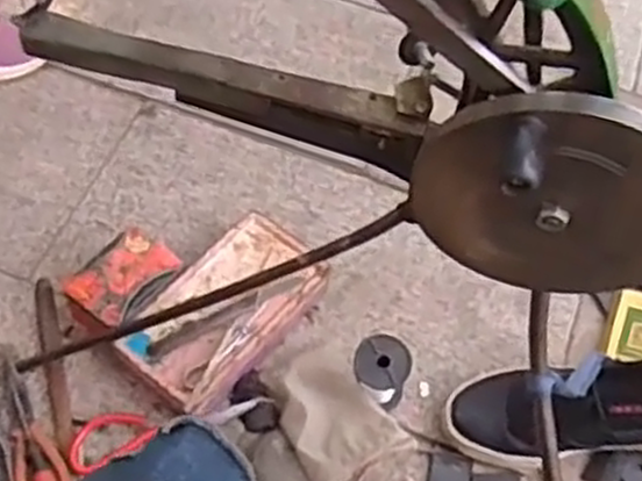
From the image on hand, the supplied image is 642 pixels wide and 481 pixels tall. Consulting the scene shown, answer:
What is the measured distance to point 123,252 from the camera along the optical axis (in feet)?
3.309

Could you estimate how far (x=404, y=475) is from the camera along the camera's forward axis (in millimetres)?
943

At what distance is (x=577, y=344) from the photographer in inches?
41.35

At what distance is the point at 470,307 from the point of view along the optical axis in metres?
1.059

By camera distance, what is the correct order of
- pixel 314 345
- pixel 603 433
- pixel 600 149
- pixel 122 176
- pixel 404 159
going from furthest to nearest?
pixel 122 176 > pixel 314 345 > pixel 603 433 > pixel 404 159 > pixel 600 149

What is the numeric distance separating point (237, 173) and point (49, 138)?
0.829 feet

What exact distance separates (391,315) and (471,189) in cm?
51.8

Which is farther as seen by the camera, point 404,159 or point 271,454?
point 271,454

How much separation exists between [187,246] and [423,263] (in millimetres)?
285

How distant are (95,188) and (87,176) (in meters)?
0.023

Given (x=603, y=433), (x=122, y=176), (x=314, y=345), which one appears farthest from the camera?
(x=122, y=176)

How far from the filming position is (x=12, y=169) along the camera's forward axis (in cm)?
114.3

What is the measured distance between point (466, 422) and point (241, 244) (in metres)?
0.319

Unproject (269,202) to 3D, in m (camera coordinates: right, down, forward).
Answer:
(-0.065, -0.048, 1.130)

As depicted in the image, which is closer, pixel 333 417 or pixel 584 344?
pixel 333 417

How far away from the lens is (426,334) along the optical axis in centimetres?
104.0

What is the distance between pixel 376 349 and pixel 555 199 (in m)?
0.419

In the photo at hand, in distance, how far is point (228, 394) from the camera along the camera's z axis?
981 mm

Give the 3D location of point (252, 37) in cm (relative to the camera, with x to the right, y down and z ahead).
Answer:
(-9.9, -29.4, 129.9)

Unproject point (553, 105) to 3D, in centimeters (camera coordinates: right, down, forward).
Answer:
(12.6, -7.4, 48.9)

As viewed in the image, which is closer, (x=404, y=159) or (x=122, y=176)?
(x=404, y=159)

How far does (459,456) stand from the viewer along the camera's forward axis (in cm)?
96.4

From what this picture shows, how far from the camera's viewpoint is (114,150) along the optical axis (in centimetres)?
116.8
